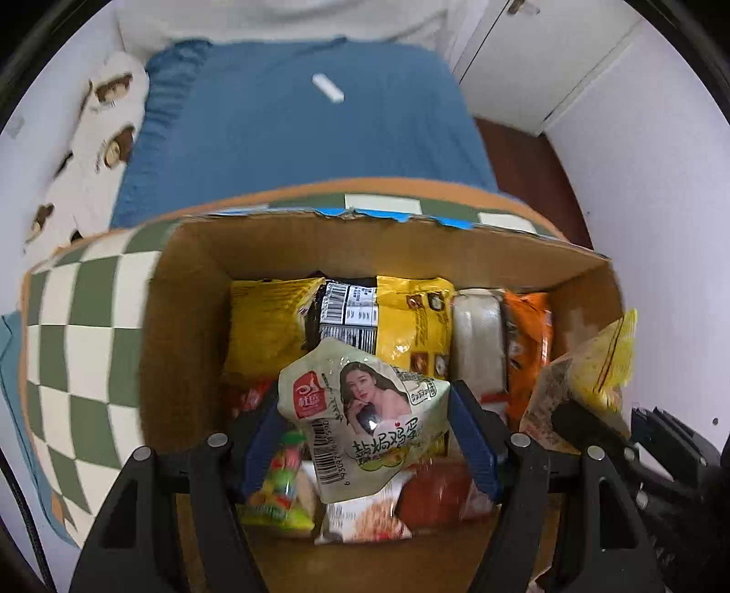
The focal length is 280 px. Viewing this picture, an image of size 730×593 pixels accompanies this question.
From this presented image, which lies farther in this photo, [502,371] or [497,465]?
[502,371]

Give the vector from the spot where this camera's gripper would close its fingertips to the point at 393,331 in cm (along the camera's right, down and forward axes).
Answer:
(2.3, -1.8, 6.8)

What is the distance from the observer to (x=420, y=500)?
18.3 centimetres

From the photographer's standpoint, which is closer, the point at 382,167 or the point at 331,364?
the point at 331,364

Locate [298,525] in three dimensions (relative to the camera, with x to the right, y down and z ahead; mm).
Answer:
(-49, 169, 166)

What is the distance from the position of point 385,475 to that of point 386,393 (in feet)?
0.11

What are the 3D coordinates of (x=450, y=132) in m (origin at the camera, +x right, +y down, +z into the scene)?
(0.270, -0.532, 0.709)

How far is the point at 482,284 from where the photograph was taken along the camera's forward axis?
22.1 centimetres

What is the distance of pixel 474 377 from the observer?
208mm

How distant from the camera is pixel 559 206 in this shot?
137.4 centimetres

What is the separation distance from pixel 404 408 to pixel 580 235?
6.411 ft

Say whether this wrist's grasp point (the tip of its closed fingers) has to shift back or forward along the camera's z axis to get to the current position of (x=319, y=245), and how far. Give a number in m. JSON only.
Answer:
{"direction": "forward", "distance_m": 0.033}

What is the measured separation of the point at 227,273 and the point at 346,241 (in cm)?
9.7

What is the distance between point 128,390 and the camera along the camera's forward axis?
17.9 cm

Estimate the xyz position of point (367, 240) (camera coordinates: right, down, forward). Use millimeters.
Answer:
(4, -39, 160)

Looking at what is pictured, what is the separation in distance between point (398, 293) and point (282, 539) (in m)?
0.23

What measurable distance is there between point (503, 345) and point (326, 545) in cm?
22.9

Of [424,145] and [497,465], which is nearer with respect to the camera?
[497,465]

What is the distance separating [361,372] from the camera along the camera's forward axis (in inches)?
3.89

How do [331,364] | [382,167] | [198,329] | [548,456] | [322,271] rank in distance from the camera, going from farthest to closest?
1. [382,167]
2. [322,271]
3. [198,329]
4. [331,364]
5. [548,456]

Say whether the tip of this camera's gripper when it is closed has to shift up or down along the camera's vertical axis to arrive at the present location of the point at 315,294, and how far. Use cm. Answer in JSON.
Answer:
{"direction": "up", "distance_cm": 4.4}

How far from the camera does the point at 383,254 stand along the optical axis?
17.7cm

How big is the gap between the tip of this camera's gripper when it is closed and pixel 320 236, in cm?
8.2

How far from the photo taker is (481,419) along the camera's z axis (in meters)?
0.08

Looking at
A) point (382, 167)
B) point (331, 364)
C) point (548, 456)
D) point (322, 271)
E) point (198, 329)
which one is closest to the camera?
point (548, 456)

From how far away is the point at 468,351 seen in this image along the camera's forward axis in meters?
0.21

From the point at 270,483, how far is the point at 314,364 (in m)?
0.14
